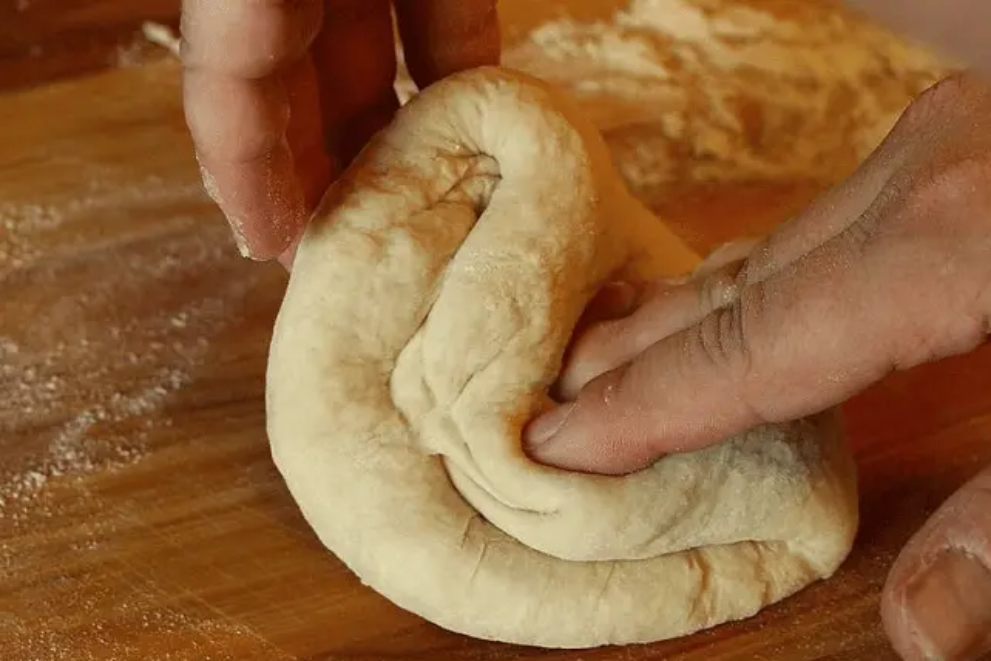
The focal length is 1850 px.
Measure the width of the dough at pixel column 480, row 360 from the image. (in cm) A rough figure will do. To grasp the dough at pixel column 480, row 360, the gripper must open about 10 cm.
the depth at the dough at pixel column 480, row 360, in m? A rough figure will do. In camera coordinates, the dough at pixel column 480, row 360 has a depth of 0.34 m.
